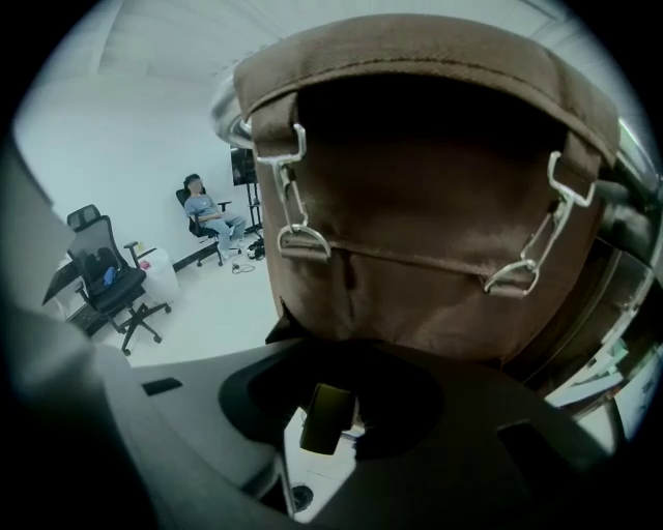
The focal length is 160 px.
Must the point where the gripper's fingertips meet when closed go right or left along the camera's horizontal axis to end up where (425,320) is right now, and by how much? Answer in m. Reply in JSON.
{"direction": "right", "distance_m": 0.070}

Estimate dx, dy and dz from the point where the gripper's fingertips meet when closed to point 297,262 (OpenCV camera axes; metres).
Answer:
(-0.018, -0.052, 0.004)

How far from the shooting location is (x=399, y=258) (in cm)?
7.7

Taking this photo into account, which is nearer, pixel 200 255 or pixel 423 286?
pixel 423 286

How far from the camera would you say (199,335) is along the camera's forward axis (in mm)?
1145

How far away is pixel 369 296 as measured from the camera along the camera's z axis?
101 millimetres

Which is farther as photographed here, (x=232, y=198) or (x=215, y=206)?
(x=232, y=198)

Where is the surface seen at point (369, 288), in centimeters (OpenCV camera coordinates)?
(2.4, 1.7, 9.8)

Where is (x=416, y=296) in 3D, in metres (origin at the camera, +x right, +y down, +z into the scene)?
(0.051, 0.021, 0.085)

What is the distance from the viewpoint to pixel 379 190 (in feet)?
0.209

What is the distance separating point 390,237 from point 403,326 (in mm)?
71

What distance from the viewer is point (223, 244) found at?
7.259 ft

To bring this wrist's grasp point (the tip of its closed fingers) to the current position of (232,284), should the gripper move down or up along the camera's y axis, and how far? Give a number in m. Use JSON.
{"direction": "down", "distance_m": 0.239}

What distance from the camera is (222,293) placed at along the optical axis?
5.401 feet

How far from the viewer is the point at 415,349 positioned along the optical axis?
121mm

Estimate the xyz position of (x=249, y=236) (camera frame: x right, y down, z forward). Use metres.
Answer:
(-1.800, -0.547, 3.129)

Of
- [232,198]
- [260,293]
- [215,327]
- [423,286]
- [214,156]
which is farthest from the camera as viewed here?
[232,198]

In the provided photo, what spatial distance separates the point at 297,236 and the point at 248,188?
11.881 feet

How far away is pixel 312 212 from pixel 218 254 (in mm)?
2881

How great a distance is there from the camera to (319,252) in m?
0.082

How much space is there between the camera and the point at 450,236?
0.197 feet

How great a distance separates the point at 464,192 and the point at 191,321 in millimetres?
2074

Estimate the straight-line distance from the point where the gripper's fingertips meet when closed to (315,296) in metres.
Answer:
0.030

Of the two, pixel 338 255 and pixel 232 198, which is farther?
pixel 232 198

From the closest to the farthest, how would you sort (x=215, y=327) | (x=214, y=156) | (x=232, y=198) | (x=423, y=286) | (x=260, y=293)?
(x=423, y=286) → (x=215, y=327) → (x=260, y=293) → (x=214, y=156) → (x=232, y=198)

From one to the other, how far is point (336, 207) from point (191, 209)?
106.64 inches

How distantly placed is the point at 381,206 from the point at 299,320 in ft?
0.428
